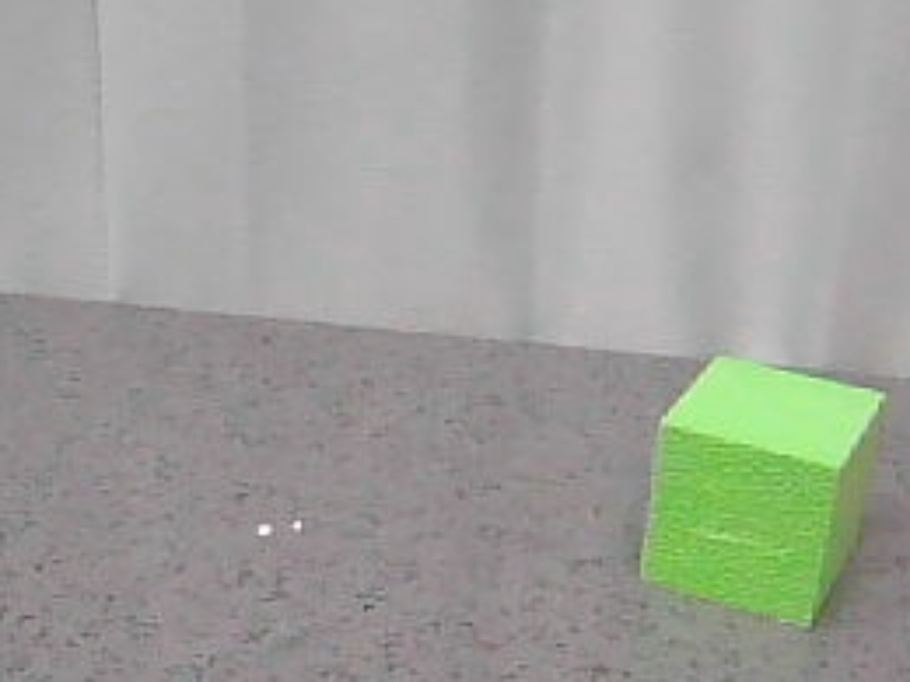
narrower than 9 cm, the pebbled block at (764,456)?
yes
